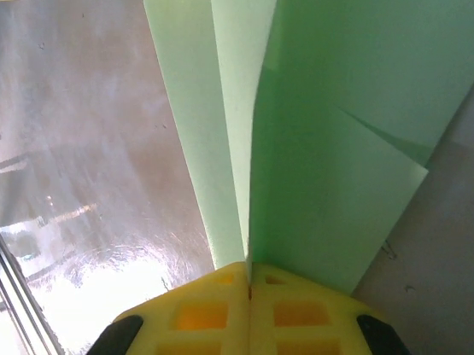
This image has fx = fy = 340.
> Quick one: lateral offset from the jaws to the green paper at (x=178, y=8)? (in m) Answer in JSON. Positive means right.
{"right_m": -0.021}
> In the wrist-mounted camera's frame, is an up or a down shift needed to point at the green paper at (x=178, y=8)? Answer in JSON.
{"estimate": "up"}
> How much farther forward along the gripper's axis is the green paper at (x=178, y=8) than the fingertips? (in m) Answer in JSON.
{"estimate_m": 0.041}
